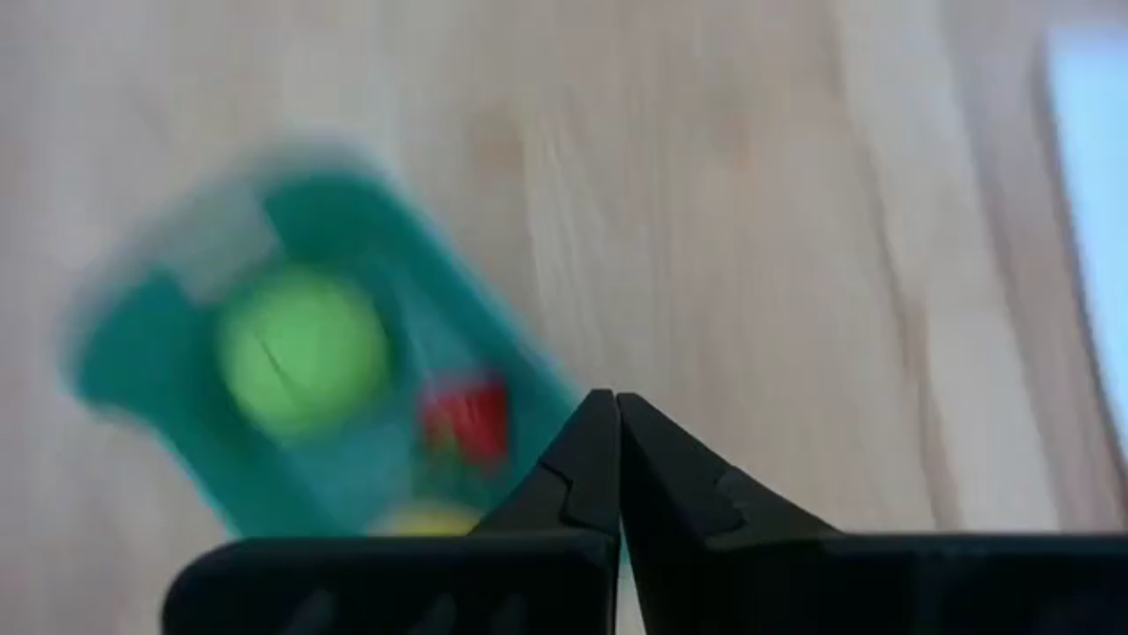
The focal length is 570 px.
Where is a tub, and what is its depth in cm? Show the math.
Pixel: (159, 353)
Edge pixels: (208, 500), (437, 239)
Size in pixels = √((437 − 208)² + (500 − 239)²) = 347 px
Physical size ≈ 12.1 cm
Depth = focal length × physical size / size in pixels = 570 × 12.1 / 347 = 19.9 cm
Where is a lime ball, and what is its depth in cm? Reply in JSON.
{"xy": [304, 353], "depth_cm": 18.7}
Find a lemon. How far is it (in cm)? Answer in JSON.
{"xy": [429, 519], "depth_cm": 19.2}
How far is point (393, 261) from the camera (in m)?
0.210
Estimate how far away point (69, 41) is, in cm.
21.5
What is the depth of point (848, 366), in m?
0.216
